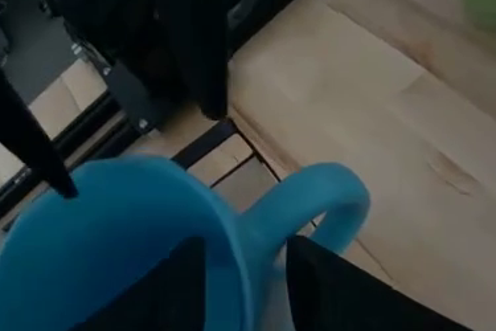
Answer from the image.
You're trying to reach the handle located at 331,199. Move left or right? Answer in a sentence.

To line up with the handle located at 331,199, the gripper must shift right.

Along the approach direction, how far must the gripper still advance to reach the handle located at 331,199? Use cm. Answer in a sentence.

Looking down the gripper's axis, the fingertips are behind the handle located at 331,199 by 1.0 cm.

